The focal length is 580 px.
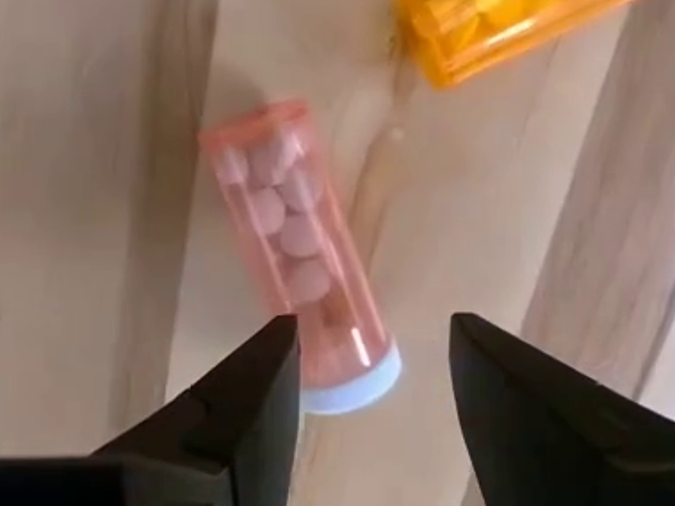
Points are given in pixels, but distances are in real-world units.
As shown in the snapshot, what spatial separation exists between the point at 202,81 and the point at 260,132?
0.062 feet

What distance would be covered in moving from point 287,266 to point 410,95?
46 mm

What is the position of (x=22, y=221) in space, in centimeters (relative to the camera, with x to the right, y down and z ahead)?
(-6.8, -0.7, 12.2)

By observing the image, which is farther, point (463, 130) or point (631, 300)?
point (631, 300)

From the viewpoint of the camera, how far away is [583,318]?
0.154 metres

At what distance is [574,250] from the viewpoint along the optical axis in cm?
14.6

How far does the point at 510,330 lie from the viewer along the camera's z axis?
0.496 feet

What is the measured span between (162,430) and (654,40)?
0.131 metres

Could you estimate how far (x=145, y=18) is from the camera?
0.112 m

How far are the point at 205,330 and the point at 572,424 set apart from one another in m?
0.092

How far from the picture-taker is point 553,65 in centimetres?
12.8

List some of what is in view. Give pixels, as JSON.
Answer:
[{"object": "white cap", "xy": [351, 383]}]

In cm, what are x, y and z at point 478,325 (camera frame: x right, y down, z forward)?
(2.4, 1.2, 9.9)

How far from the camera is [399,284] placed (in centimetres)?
14.1

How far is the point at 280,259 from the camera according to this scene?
118 millimetres

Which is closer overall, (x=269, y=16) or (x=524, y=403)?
(x=524, y=403)

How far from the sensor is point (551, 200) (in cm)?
14.0

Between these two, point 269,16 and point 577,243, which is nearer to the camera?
point 269,16
